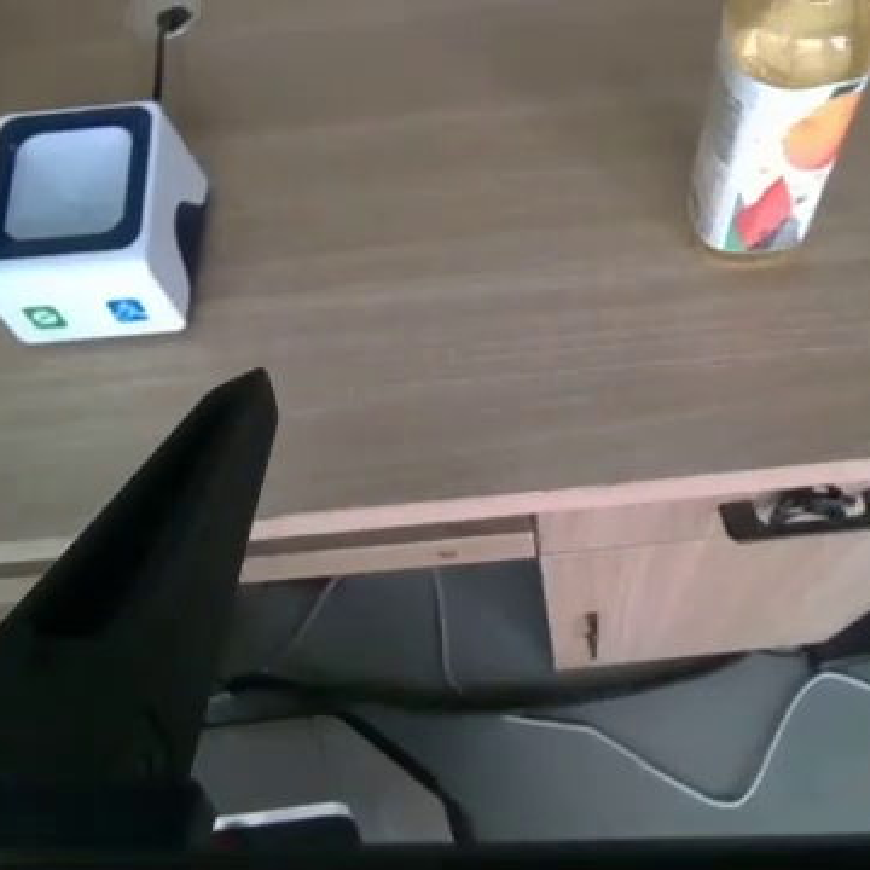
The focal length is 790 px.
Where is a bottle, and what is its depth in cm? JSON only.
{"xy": [801, 44], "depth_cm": 32.8}
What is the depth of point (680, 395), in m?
0.414
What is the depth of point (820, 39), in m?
0.329
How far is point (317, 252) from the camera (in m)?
0.461
